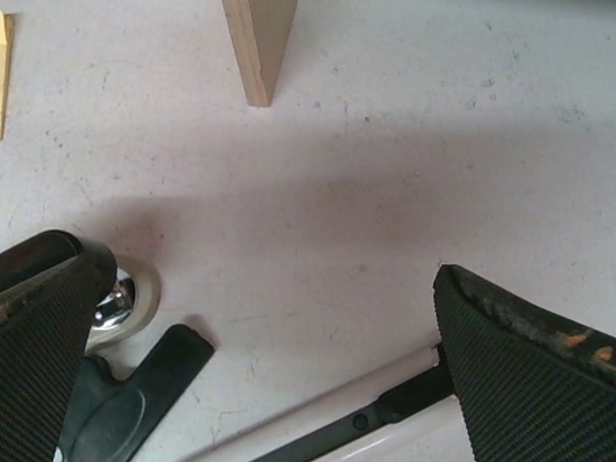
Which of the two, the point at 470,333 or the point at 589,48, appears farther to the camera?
the point at 589,48

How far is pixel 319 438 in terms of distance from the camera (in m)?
0.206

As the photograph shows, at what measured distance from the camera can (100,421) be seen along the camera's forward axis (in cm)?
20.9

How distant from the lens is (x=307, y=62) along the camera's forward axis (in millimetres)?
274

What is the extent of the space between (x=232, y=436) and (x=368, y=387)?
0.190ft

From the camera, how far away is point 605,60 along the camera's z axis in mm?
269

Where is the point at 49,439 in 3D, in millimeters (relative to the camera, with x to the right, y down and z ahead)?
(-58, 47, 118)

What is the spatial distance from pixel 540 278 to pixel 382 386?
0.272ft

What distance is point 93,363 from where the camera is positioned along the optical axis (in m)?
0.212

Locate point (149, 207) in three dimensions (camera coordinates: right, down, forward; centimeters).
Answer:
(-7.5, -1.1, 25.0)

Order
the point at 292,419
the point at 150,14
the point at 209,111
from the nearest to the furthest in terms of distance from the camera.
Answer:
the point at 292,419 < the point at 209,111 < the point at 150,14

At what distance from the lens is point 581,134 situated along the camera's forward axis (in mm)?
256

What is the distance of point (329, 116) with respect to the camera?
0.263 meters

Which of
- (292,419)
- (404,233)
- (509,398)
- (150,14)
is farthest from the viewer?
(150,14)

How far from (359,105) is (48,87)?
0.164 metres

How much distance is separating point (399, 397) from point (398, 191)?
3.59 inches

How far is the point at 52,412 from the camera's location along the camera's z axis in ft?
0.390

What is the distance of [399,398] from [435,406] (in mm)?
13

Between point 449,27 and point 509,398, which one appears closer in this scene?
point 509,398

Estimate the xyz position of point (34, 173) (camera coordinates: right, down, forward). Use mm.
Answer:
(-136, -28, 258)

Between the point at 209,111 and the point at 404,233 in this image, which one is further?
the point at 209,111

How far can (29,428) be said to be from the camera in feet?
0.352

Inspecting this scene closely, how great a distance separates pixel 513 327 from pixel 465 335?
0.086 ft
